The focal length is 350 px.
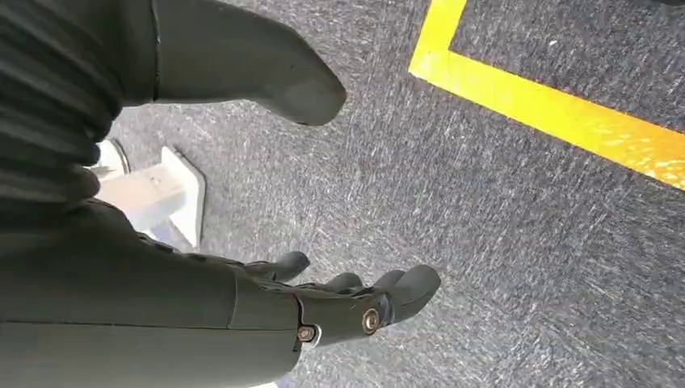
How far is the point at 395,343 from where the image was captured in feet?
2.754

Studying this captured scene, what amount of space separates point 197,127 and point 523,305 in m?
1.063

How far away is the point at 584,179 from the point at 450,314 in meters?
0.366

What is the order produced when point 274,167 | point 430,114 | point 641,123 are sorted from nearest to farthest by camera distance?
1. point 641,123
2. point 430,114
3. point 274,167

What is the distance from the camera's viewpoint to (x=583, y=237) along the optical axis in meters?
0.540

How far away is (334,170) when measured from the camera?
828mm

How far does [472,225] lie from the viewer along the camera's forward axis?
0.649 m

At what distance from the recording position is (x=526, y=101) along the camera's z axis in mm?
544

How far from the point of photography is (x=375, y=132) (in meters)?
0.732

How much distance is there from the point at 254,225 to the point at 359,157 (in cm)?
47.8

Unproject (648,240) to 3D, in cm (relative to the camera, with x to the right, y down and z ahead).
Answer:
(43.3, 6.3, 49.1)

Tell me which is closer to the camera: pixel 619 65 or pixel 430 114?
pixel 619 65

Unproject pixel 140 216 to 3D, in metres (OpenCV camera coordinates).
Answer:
(-0.684, 0.067, 1.176)

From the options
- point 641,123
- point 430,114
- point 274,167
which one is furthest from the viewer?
point 274,167

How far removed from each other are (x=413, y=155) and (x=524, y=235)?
24.6 centimetres

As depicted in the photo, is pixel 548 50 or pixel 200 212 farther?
pixel 200 212

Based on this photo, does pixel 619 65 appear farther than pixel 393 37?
No

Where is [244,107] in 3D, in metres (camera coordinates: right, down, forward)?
(-0.282, -0.256, 0.998)

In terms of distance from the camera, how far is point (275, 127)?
3.053 ft

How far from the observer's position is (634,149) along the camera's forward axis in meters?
0.476

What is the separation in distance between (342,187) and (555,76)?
470 mm

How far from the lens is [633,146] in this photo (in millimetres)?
476

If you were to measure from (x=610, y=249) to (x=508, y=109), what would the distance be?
0.860 feet
